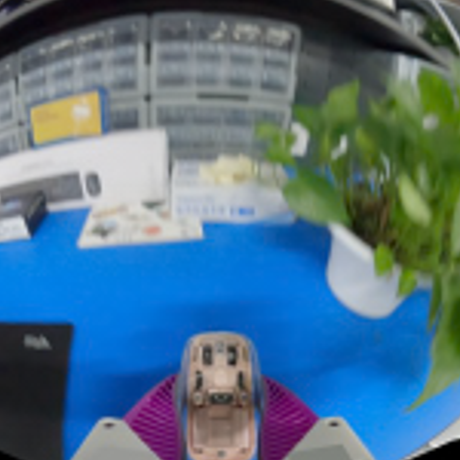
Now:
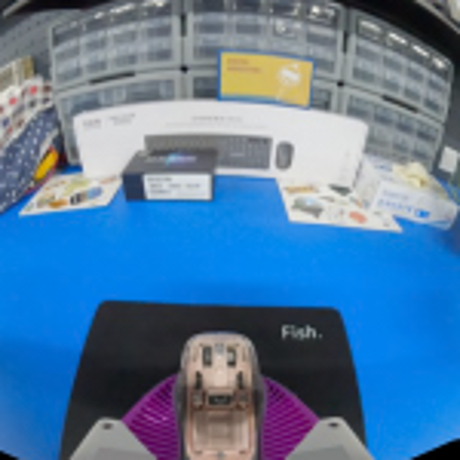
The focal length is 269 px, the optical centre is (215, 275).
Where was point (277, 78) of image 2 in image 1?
[71, 117]
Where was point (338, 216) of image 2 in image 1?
[129, 233]
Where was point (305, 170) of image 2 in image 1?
[115, 192]
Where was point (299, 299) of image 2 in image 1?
[49, 314]
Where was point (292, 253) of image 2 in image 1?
[64, 275]
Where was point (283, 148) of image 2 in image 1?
[91, 178]
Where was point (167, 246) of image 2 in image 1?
out of view
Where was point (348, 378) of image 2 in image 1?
[59, 381]
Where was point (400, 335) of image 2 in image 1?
[131, 348]
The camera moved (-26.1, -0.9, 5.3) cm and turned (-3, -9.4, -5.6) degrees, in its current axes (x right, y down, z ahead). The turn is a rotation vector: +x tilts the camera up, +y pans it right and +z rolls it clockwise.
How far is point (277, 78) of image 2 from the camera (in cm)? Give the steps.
In image 1: (71, 117)
Lens distortion: too large to triangulate
Depth: about 32.8 cm
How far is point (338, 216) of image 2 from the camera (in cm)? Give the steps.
In image 1: (129, 233)
Lens distortion: too large to triangulate
Depth: about 39.1 cm
